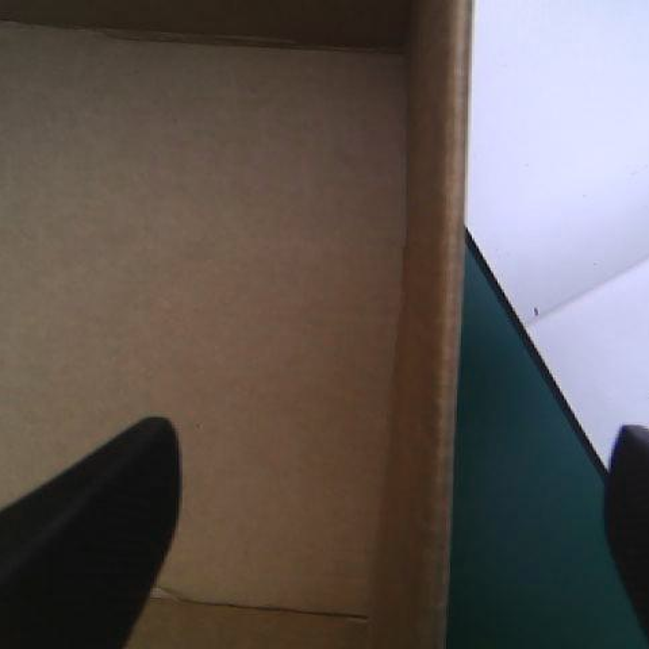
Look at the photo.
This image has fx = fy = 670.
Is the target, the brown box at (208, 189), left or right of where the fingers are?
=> Left, judging by the image.
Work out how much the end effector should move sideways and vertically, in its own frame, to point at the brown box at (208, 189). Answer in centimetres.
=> Go 6 centimetres left and 3 centimetres up.
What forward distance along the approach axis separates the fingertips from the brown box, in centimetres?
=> Looks like 11 centimetres.
